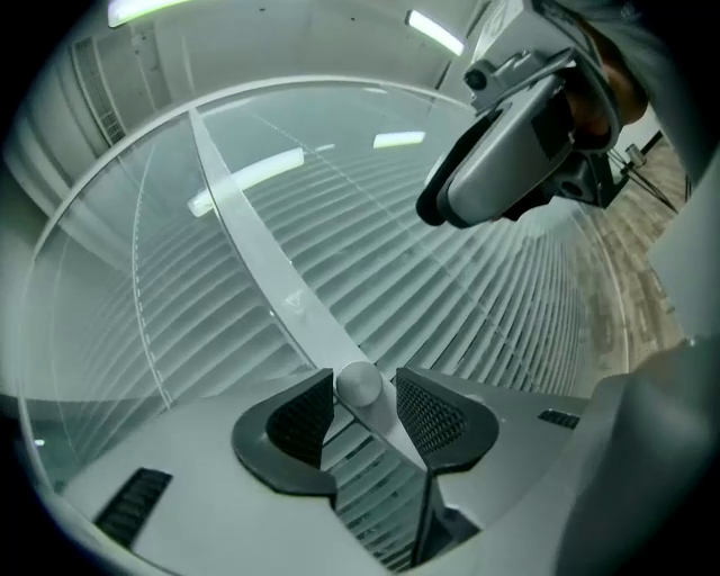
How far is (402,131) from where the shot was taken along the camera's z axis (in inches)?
16.71

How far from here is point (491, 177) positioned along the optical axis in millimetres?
51

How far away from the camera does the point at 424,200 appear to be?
97 millimetres

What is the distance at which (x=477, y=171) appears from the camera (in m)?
0.052

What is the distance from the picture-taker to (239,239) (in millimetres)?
162

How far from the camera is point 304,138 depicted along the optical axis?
1.007 feet

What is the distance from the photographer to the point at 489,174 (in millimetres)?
51
